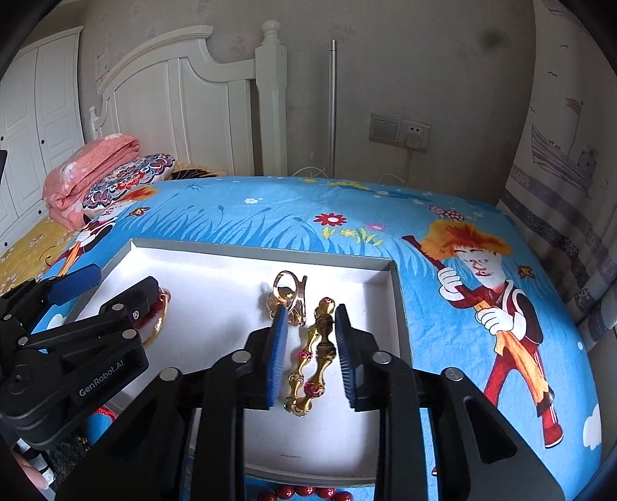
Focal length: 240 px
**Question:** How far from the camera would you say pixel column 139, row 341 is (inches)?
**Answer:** 3 in.

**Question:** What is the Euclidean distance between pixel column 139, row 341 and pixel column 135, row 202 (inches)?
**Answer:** Estimated: 16 in.

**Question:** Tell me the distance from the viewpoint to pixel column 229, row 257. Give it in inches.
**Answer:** 9 in, roughly.

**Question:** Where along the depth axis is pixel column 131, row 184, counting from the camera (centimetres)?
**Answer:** About 53 cm.

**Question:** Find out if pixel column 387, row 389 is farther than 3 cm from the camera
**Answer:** yes

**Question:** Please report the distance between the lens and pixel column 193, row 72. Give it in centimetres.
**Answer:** Approximately 60 cm.

